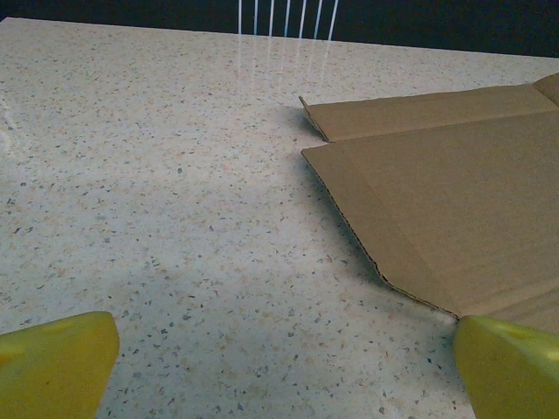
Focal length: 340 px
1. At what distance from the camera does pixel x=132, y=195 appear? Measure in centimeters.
The camera is 22 centimeters from pixel x=132, y=195.
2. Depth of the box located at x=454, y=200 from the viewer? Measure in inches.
That's 10 inches.
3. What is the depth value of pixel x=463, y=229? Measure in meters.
Maybe 0.23 meters.
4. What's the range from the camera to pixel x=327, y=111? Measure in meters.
0.30 meters.
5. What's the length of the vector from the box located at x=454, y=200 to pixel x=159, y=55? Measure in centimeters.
Best guess: 32 centimeters.
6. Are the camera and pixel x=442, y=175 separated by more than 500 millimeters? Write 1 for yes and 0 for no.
0
